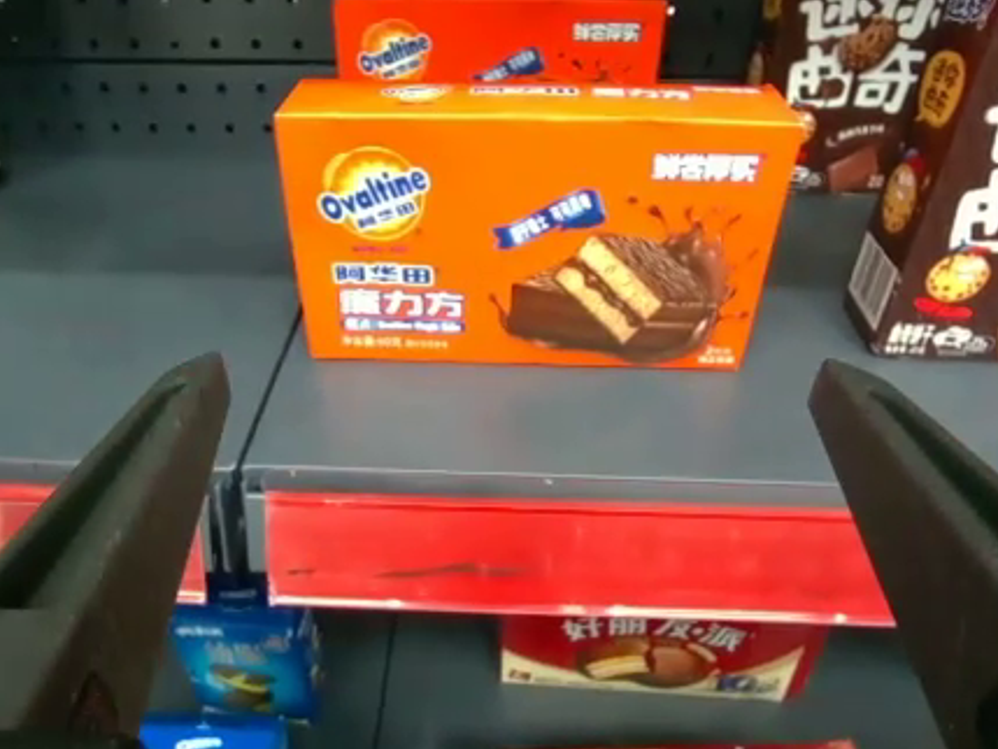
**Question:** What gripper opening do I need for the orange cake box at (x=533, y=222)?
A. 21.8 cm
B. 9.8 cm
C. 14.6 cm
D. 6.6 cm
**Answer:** B

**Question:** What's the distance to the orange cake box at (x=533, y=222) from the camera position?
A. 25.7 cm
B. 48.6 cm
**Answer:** A

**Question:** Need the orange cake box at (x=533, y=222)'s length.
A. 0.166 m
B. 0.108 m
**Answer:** A

